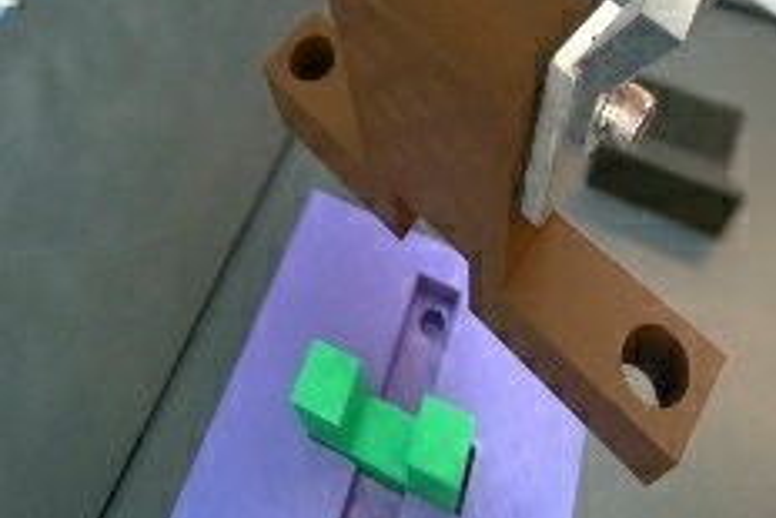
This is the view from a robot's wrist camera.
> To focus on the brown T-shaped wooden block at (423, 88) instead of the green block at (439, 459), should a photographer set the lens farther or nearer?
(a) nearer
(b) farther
(a) nearer
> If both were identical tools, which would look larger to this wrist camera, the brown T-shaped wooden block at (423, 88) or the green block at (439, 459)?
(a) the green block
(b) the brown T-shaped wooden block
(b) the brown T-shaped wooden block
